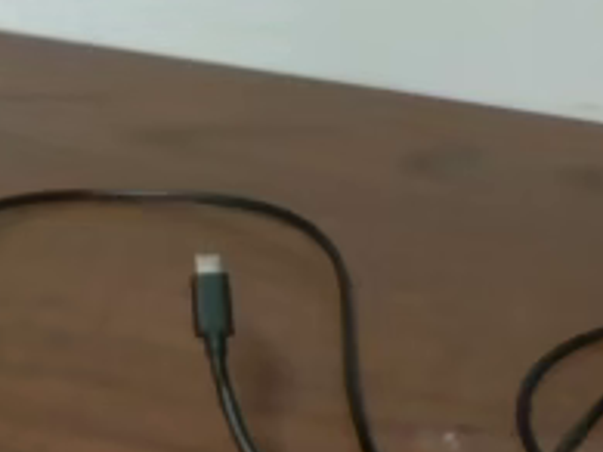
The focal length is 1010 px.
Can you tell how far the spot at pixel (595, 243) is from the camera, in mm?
About 473 millimetres.

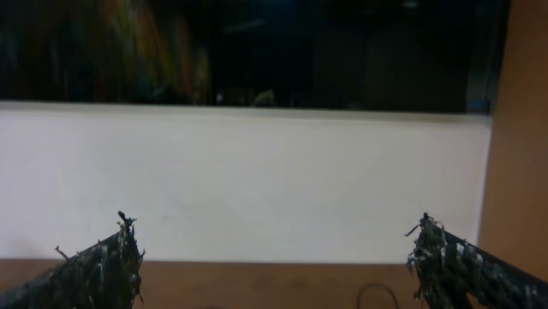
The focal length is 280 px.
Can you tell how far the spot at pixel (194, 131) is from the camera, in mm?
About 642 millimetres.

